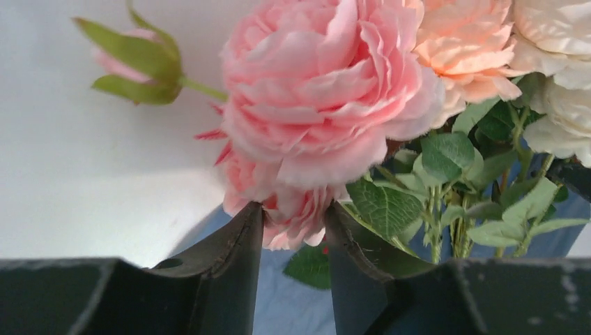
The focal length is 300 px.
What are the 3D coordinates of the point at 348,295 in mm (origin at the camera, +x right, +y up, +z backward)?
(14, -33, -79)

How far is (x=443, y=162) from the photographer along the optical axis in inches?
7.24

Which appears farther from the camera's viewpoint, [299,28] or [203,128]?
[203,128]

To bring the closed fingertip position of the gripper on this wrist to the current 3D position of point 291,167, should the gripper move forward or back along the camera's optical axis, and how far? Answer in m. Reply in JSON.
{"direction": "back", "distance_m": 0.046}

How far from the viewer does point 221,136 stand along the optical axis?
0.149 meters

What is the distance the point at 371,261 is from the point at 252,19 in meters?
0.090

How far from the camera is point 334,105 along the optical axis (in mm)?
98

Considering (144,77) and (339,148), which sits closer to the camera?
(339,148)

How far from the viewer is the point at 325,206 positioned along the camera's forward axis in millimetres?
130

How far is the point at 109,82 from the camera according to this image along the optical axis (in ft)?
0.391

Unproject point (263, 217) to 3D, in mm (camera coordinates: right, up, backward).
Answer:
(-15, -21, -131)

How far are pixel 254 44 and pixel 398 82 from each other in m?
0.050

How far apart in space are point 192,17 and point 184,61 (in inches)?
0.72

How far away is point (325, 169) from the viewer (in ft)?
0.332

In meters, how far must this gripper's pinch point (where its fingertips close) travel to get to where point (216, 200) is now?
0.042

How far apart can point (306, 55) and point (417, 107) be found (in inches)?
1.65

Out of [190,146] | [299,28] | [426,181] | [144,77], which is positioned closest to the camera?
[299,28]

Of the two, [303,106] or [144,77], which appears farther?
[144,77]

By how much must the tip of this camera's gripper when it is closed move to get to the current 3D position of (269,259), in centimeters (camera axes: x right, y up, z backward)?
(-1.6, -3.9, -3.7)

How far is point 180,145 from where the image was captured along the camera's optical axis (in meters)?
0.140

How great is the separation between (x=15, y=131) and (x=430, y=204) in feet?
0.743

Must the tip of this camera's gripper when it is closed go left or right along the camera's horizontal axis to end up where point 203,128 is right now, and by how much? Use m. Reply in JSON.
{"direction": "left", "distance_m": 0.043}

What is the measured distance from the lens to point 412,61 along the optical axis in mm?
100

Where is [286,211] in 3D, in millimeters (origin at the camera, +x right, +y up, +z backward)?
(-4, -18, -124)

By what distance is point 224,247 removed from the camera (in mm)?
86

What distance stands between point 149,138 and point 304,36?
83 millimetres

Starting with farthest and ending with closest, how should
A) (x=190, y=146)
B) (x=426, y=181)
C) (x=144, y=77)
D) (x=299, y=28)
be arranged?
(x=426, y=181), (x=190, y=146), (x=144, y=77), (x=299, y=28)
